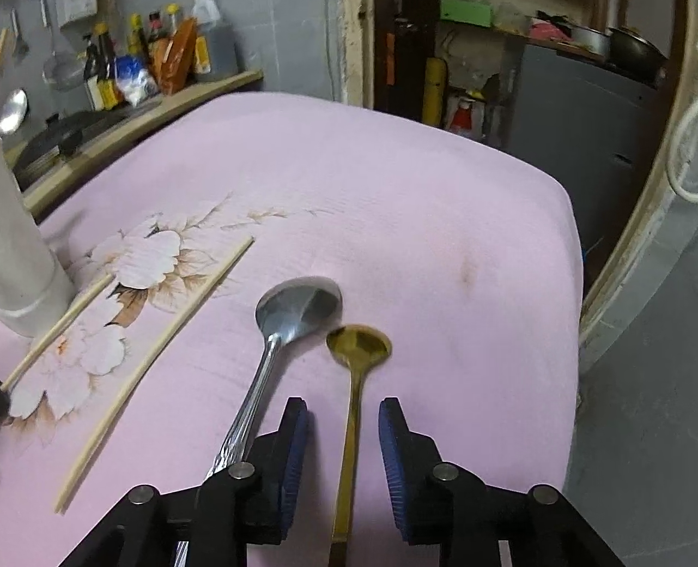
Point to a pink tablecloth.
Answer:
[395, 186]

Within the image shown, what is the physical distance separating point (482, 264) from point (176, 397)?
0.174 meters

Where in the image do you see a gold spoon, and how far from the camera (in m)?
(357, 360), 0.139 m

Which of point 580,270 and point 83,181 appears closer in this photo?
point 580,270

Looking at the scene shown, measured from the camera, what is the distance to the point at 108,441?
113 mm

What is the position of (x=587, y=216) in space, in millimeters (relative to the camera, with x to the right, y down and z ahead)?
(810, -252, 917)

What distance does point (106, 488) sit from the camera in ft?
0.318

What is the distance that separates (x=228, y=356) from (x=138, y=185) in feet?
0.760

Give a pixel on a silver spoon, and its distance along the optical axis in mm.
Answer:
(286,328), 145 mm

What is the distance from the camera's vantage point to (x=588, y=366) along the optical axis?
0.838 metres

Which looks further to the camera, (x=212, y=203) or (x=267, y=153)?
(x=267, y=153)

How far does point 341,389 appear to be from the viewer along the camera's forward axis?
13.2 centimetres

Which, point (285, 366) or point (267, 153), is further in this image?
point (267, 153)

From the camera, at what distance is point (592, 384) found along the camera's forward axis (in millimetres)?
773

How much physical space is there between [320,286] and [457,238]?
9.1 centimetres

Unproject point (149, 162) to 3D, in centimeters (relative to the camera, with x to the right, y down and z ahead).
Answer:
(-21.1, -13.6, 29.9)

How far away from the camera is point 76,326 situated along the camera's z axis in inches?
6.15

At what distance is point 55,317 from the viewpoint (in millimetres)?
164

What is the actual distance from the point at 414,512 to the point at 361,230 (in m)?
0.166

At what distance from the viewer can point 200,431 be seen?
0.119 m
